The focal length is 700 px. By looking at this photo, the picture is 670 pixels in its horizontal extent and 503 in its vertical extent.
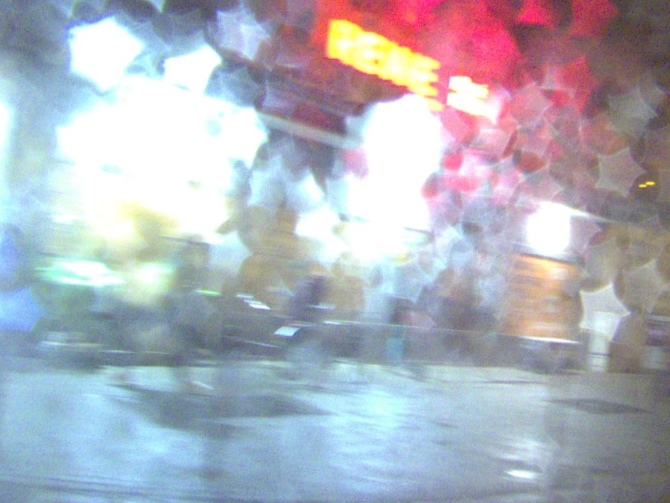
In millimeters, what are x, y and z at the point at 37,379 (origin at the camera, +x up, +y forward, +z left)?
(-1334, 7788, 3154)

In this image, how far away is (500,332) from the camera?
14.3 meters

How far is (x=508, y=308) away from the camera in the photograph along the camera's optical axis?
14472 millimetres

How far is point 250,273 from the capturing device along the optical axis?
1078 centimetres

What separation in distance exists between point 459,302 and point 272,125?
5284 millimetres

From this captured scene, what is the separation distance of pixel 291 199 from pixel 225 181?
1.15m

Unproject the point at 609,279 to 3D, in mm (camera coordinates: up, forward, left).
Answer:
(-668, 16945, -6883)

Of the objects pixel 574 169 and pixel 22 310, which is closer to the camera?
pixel 22 310

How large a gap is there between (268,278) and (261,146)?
192 cm

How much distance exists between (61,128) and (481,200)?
7.81 m

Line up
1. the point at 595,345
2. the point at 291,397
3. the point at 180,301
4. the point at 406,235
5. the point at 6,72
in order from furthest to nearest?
the point at 595,345 > the point at 406,235 > the point at 6,72 > the point at 291,397 > the point at 180,301

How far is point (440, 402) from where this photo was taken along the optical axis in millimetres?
9371

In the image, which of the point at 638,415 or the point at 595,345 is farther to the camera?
the point at 595,345

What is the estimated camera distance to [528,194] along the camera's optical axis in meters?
12.1

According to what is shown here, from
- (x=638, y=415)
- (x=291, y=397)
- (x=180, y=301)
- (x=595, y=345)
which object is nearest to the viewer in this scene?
(x=180, y=301)

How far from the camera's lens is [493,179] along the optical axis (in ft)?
37.9

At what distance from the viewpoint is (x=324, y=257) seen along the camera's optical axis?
11597 millimetres

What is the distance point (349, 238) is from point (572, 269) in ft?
21.5

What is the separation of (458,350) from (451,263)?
170 centimetres

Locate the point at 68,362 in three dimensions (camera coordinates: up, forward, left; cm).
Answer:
(-131, 877, 319)

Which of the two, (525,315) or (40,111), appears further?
(525,315)

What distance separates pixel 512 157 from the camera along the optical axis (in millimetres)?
13069

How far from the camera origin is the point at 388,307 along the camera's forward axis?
12.4 m
